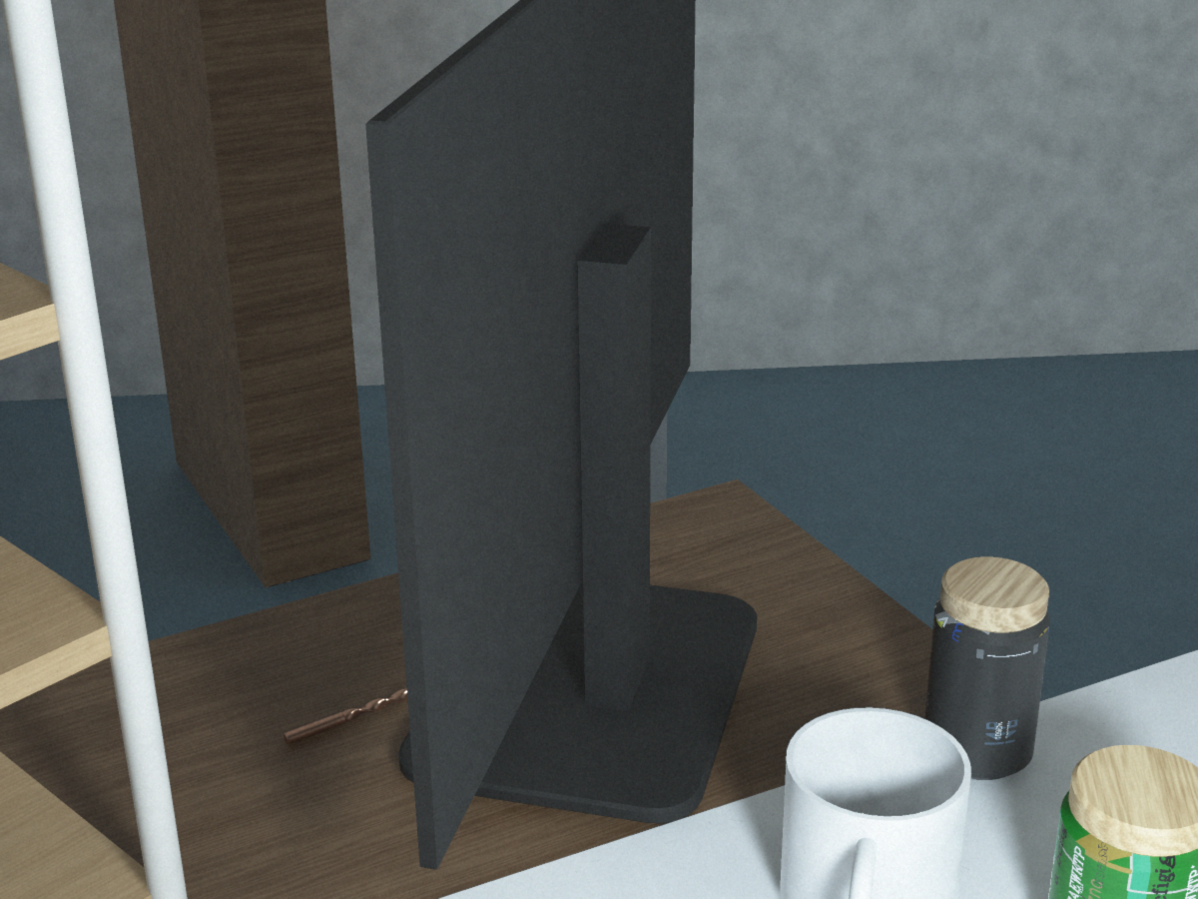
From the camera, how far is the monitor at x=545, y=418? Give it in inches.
33.8 in
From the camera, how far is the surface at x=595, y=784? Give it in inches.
37.1 in
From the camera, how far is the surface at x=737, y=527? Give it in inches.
47.5 in
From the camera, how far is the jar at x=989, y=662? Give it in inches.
36.1 in
